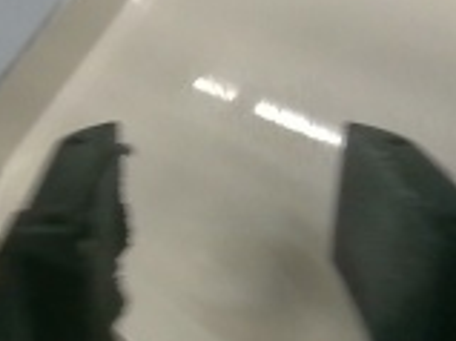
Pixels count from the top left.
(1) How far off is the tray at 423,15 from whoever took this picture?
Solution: Somewhere near 179 mm.
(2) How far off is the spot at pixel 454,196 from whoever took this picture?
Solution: Somewhere near 84 mm.
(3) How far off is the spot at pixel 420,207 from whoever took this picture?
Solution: Somewhere near 81 mm.
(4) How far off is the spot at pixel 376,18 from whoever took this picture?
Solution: Somewhere near 183 mm.
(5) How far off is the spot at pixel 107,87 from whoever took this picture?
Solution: Somewhere near 200 mm.
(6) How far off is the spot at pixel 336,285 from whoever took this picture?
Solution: Somewhere near 155 mm.
